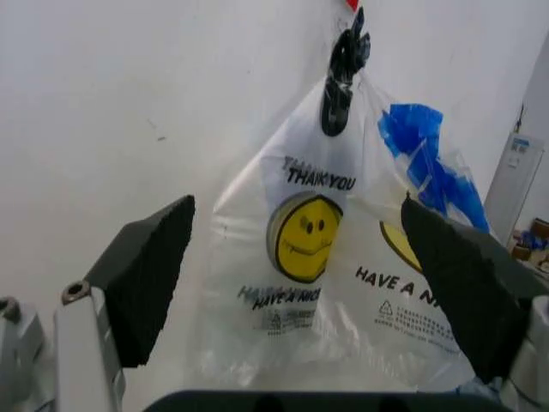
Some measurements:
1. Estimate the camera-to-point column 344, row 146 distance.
around 18.8 inches
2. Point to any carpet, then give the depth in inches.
can't see any carpet
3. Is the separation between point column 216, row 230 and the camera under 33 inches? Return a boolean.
true
